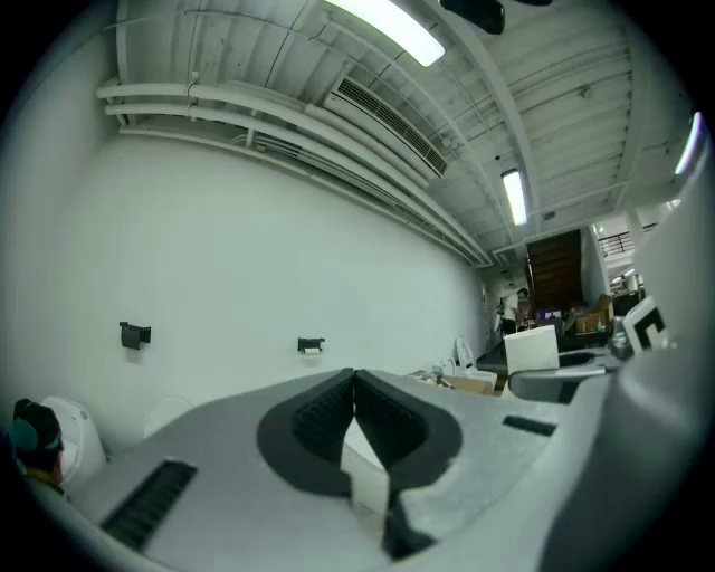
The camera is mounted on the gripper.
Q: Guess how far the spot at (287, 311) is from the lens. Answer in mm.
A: around 1097 millimetres
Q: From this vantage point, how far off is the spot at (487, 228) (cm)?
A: around 263.4 centimetres
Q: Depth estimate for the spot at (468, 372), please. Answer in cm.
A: around 207.9 centimetres
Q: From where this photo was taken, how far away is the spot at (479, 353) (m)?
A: around 3.278 metres
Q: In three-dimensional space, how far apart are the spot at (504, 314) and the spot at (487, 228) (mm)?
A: around 1826 millimetres
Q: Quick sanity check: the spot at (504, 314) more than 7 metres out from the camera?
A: no
